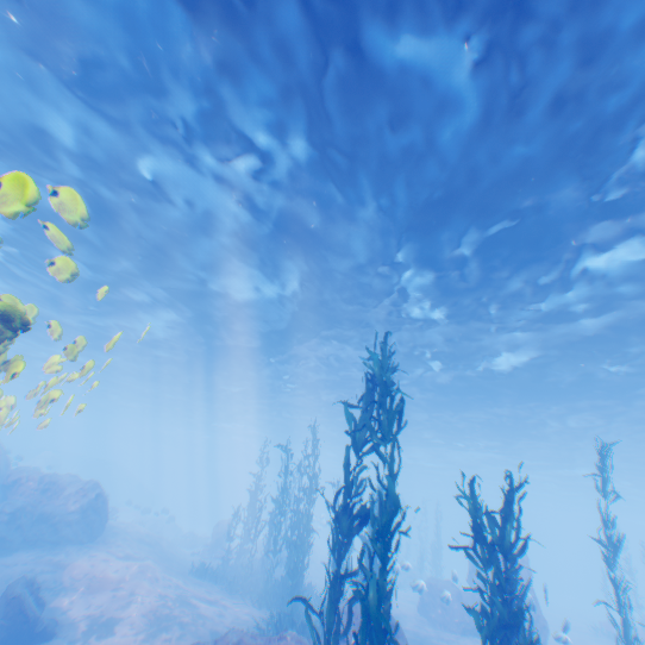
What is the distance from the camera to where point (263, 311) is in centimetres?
2013

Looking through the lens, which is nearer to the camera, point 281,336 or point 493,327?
point 493,327

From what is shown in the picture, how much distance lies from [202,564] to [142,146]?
20.4 metres

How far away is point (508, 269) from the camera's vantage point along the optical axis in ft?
46.5

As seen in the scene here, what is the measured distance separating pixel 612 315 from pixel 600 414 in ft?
44.8

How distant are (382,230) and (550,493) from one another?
6035 cm

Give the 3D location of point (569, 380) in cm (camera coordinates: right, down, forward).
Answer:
(1385, 318, 2195)

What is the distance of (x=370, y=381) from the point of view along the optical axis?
372 inches

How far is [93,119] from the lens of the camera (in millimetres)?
10838

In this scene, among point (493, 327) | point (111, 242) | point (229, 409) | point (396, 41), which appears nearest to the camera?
point (396, 41)

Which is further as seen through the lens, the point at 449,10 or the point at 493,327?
the point at 493,327

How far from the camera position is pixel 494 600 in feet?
23.6

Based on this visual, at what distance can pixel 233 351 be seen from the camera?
26.2 meters

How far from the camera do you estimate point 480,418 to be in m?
30.8

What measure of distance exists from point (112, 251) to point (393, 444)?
1551 centimetres

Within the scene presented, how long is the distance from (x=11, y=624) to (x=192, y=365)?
769 inches

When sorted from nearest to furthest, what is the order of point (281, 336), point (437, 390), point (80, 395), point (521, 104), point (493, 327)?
point (521, 104) < point (493, 327) < point (281, 336) < point (437, 390) < point (80, 395)

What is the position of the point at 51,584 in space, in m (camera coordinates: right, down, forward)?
(-10.31, 9.92, 14.76)

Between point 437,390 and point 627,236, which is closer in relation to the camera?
point 627,236

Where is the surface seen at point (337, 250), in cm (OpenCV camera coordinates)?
(55, -283, 1465)

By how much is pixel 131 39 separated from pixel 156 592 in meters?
18.3

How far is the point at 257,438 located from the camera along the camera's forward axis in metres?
56.0

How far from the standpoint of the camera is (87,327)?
26.5 m
